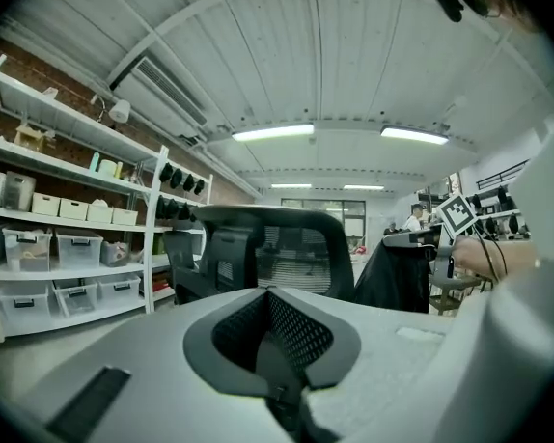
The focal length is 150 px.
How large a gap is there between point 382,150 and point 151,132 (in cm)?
438.6

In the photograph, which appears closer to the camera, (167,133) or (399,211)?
(167,133)

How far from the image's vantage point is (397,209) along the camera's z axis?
4.620 m

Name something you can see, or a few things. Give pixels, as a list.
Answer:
- clothing [399,274]

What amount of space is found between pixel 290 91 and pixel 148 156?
1.984m

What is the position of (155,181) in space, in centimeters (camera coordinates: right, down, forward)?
(-137.8, -43.6, 131.7)

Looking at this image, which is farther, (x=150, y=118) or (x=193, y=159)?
(x=193, y=159)

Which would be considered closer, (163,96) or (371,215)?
(163,96)

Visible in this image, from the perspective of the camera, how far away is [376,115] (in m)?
1.673

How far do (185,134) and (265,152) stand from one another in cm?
183.5

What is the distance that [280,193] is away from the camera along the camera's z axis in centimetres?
509.0

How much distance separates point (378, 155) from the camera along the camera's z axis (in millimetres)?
2813

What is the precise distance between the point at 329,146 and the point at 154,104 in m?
3.120

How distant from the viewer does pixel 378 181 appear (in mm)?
3999

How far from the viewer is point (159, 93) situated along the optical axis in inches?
42.14

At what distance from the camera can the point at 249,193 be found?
5.258 metres

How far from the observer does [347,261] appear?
0.227 metres

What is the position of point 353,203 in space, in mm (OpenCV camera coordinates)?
(2716, -621, 4833)
